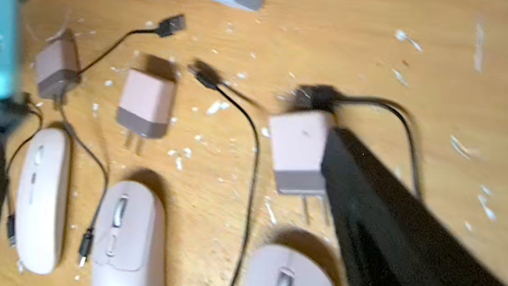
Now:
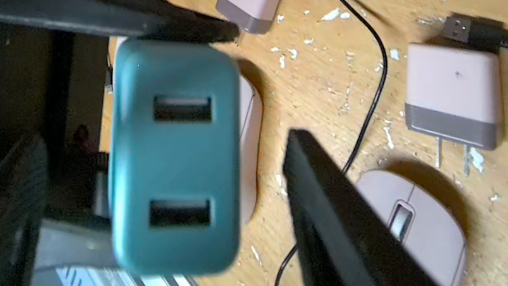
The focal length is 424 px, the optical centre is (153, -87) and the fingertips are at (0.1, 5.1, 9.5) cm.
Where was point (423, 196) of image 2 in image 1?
[300, 258]
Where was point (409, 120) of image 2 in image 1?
[278, 187]
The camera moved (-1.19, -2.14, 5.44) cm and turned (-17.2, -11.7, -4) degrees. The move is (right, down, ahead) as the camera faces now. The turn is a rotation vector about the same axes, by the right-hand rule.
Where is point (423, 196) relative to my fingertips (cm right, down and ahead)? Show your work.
Same point in image 1: (300, 258)
Lens distortion: small
Corrected for the turn = (300, 258) rotated by (17.2, 11.7, 4) degrees = (350, 112)
Disparity in y = 112 - 196 = -84 px
Pixels from centre = 112 - (-87) = 199 px
Depth = (focal length × move down - pixels from centre × move ahead) / disparity = (424 × (-2.14) - 199 × 5.44) / (-84) = (-907.36 - 1082.56) / (-84) = -1989.92 / (-84) = 23.7 cm
Right of the camera ≈ 15.1 cm
Down from the camera ≈ 14.8 cm
Offset = (right, down, depth) - fingertips = (15.1, 14.8, 23.7) - (0.1, 5.1, 9.5) = (15.0, 9.7, 14.2) cm
Would the fingertips close on that exact spot? no
